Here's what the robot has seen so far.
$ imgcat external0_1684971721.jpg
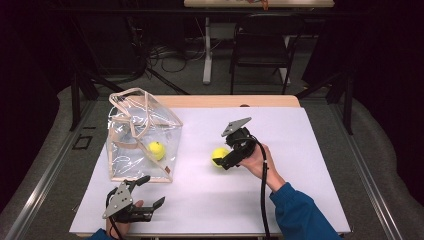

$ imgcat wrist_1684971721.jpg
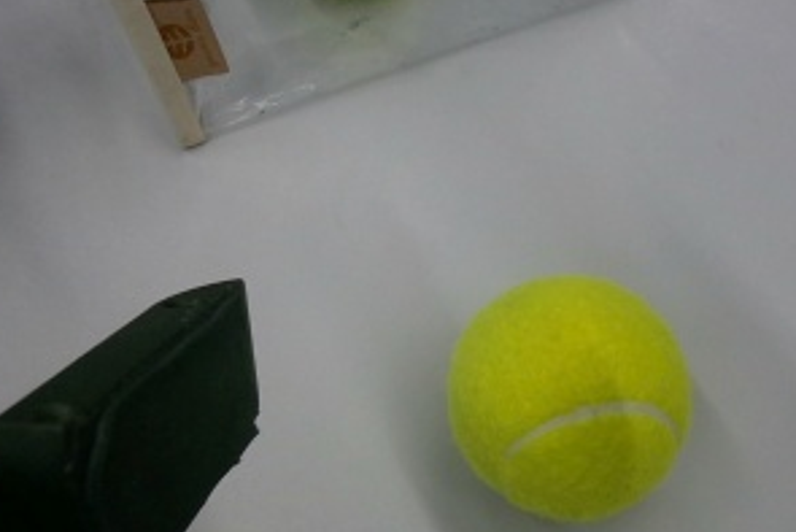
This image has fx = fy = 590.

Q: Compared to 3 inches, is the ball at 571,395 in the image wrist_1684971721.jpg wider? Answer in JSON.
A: {"value": false}
